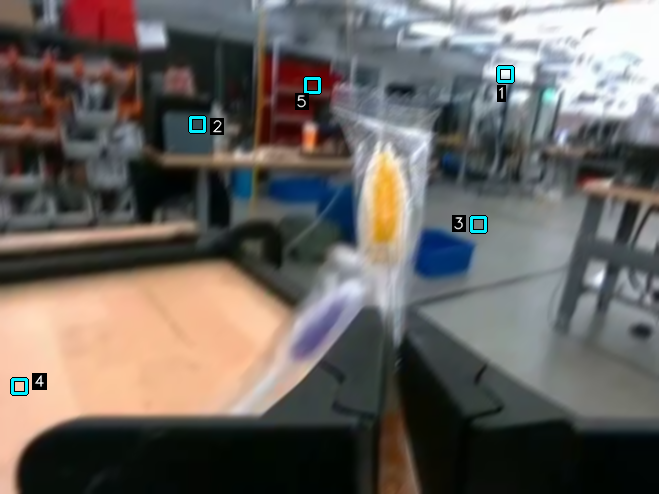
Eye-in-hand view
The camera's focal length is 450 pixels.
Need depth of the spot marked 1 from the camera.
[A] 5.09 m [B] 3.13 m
[A] 5.09 m
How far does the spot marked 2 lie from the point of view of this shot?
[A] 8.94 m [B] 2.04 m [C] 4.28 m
[B] 2.04 m
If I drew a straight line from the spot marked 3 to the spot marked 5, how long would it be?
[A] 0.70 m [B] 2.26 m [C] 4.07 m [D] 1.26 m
[B] 2.26 m
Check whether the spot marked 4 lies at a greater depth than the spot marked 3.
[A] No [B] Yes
[A] No
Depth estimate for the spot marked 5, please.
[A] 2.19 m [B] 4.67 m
[B] 4.67 m
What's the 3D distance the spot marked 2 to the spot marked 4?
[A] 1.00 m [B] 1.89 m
[B] 1.89 m
